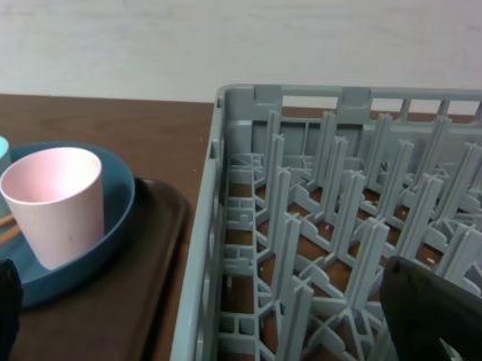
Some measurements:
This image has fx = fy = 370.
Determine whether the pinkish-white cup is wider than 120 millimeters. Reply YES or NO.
NO
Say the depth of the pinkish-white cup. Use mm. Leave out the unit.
312
